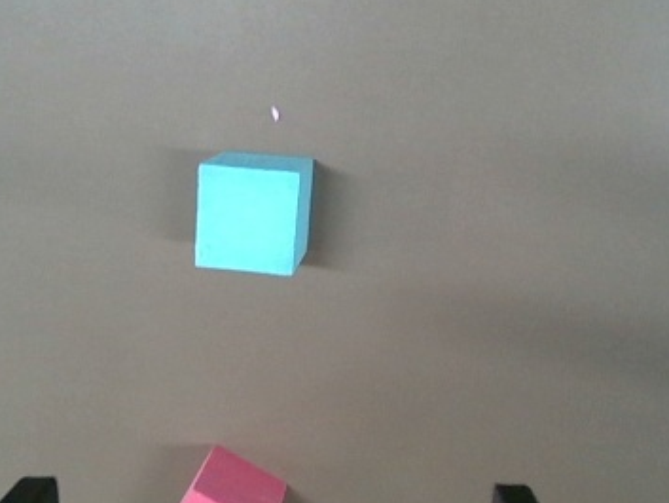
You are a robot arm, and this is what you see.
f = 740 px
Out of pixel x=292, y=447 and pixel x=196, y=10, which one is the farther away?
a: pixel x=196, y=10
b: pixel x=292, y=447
b

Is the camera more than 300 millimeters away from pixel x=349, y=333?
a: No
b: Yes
b

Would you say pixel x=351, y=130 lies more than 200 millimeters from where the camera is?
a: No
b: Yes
b

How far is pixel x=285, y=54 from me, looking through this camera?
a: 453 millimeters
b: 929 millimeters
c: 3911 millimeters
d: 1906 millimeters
a

